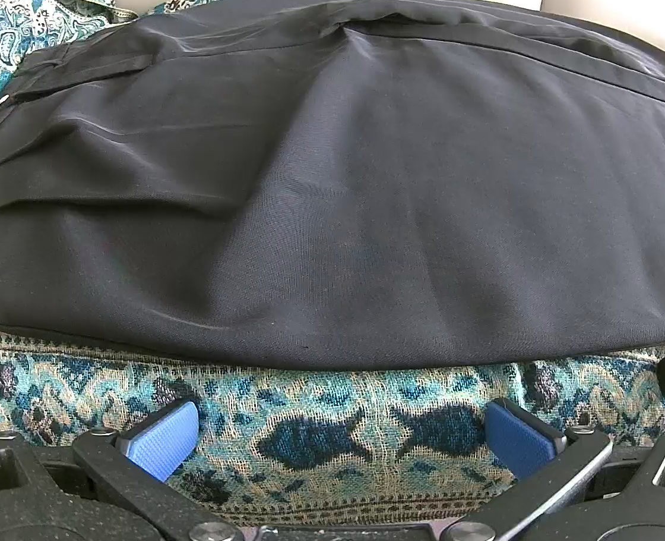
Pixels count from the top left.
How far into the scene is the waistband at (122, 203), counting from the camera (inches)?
Approximately 6.9 inches.
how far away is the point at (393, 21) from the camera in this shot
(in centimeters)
Approximately 27.3 centimeters.
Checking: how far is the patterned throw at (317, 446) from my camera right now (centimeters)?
Approximately 14.0 centimeters.
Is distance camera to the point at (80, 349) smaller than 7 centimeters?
Nope.
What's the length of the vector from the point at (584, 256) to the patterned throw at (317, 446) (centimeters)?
Approximately 13.2 centimeters.
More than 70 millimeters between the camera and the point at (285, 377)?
Yep.
